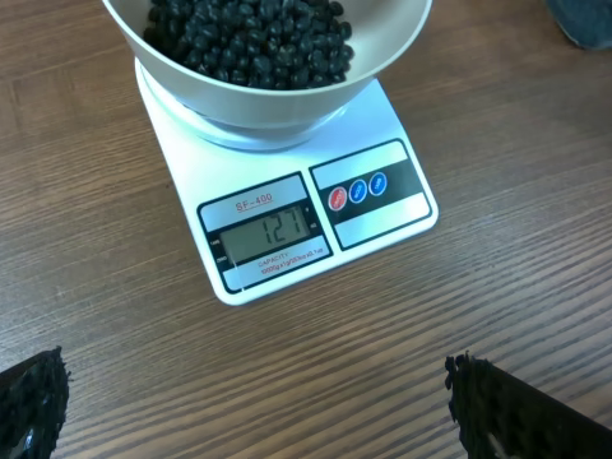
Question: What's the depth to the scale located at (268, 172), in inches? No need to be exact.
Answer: 10 in.

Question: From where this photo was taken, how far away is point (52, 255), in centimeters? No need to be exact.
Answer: 23 cm.

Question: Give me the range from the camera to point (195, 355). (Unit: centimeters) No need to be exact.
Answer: 23 cm.

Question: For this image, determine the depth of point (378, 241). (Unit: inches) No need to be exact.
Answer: 10 in.

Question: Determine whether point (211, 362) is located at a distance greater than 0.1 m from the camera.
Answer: Yes.

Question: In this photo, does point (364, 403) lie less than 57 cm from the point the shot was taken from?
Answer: Yes.

